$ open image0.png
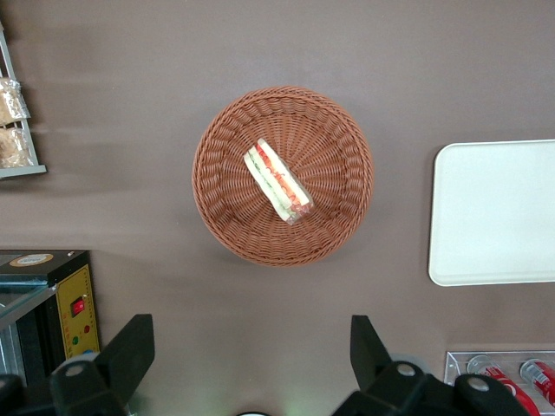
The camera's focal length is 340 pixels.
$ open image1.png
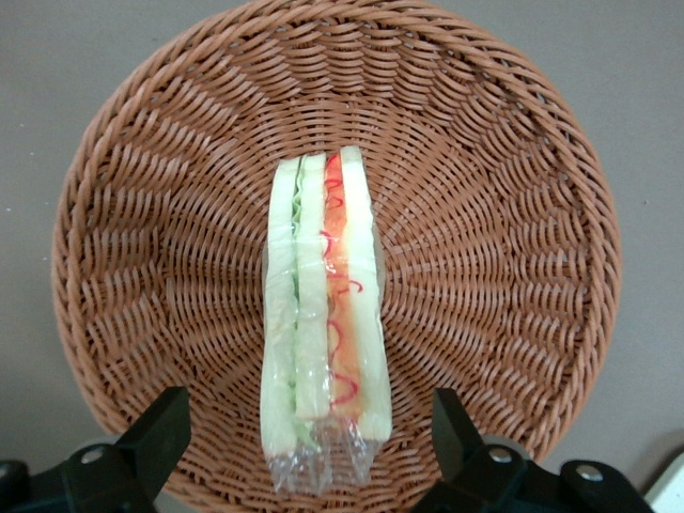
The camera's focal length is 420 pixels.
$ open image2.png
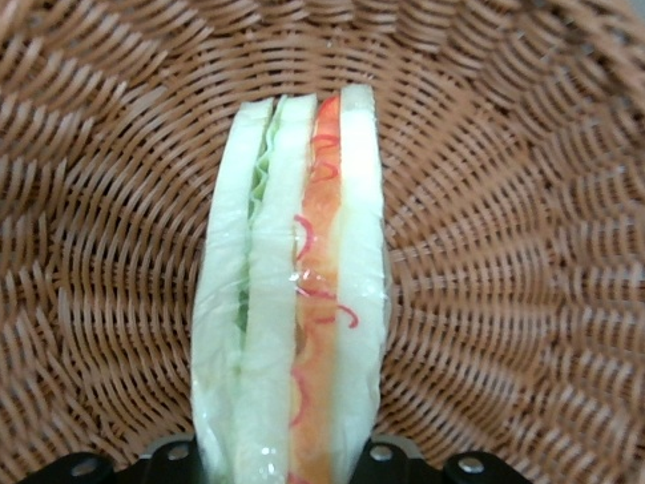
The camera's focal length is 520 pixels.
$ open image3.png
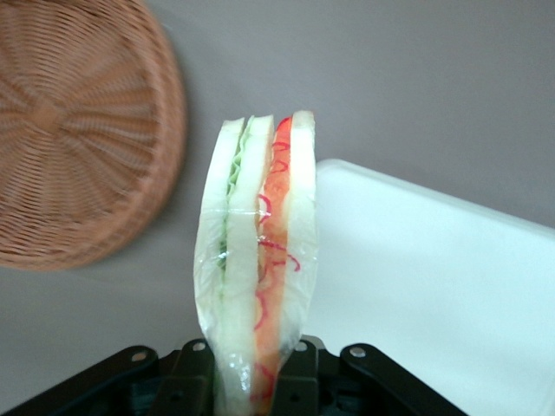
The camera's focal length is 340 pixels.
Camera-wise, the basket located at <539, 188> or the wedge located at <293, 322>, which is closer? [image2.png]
The wedge
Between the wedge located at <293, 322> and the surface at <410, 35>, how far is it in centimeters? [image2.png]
13.0 cm
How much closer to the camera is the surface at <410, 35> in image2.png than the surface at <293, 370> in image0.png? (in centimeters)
48.6 cm
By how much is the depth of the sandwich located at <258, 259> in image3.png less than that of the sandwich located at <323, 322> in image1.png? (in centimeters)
3.4 cm
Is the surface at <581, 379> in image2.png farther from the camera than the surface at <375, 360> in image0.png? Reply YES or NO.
YES
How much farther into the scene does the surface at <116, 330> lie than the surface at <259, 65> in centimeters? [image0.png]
10.8 cm
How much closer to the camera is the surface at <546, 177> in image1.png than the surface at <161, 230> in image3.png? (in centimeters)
15.1 cm
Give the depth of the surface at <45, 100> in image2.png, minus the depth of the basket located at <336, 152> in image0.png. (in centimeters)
-38.7 cm
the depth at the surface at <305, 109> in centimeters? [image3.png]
35.1 cm
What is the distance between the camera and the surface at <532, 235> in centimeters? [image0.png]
61.9 cm
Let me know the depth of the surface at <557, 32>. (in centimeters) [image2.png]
17.1 cm
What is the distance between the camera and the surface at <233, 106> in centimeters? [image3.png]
34.8 cm
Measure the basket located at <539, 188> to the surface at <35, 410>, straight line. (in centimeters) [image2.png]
22.7 cm
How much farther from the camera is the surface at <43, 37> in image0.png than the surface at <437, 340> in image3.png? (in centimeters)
16.3 cm
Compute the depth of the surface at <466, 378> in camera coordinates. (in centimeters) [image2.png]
22.3 cm
